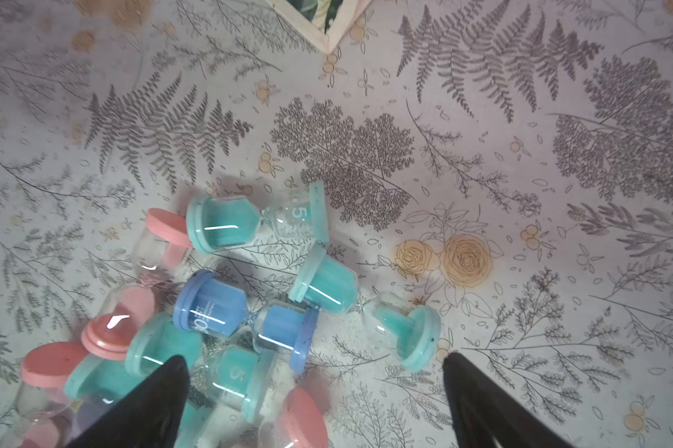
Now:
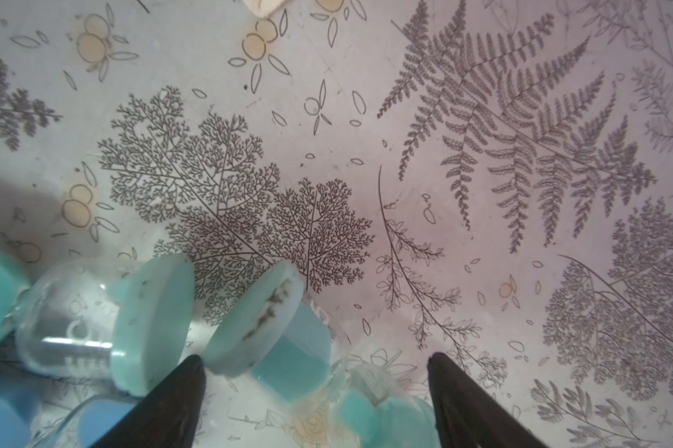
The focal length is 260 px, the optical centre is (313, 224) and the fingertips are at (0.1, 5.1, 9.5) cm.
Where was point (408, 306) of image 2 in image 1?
[448, 172]
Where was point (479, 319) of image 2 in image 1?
[502, 170]
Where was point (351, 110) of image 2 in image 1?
[382, 78]
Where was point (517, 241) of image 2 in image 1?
[510, 114]
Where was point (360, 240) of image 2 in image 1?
[406, 141]
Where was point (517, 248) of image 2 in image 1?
[512, 119]
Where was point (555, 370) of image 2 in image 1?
[582, 193]
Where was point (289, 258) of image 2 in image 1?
[368, 161]
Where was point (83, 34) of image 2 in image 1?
[258, 89]
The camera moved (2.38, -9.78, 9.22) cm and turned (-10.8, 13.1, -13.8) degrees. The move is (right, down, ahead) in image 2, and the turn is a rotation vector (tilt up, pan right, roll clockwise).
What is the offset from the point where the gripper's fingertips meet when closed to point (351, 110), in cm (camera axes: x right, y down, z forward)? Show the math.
In image 1: (382, 78)
Lens distortion: small, but non-square pixels can throw off triangulation
Depth ≈ 11.6 cm
Right of the camera ≈ 1.7 cm
Down from the camera ≈ -4.7 cm
From the fingertips = (right, down, depth) − fingertips = (1.7, -4.7, 11.6) − (0.1, 5.1, 9.5) = (1.6, -9.8, 2.1) cm
Would the fingertips close on that exact spot? no
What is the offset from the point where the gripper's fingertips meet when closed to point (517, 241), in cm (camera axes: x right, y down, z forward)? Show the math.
In image 1: (510, 114)
Lens distortion: small, but non-square pixels can throw off triangulation
Depth ≈ 13.5 cm
Right of the camera = (x − centre x) × depth / focal length = (517 − 313) × 13.5 / 260 = 10.6 cm
Down from the camera = (y − centre y) × depth / focal length = (241 − 224) × 13.5 / 260 = 0.9 cm
From the fingertips = (right, down, depth) − fingertips = (10.6, 0.9, 13.5) − (0.1, 5.1, 9.5) = (10.5, -4.2, 4.0) cm
Would the fingertips close on that exact spot? no
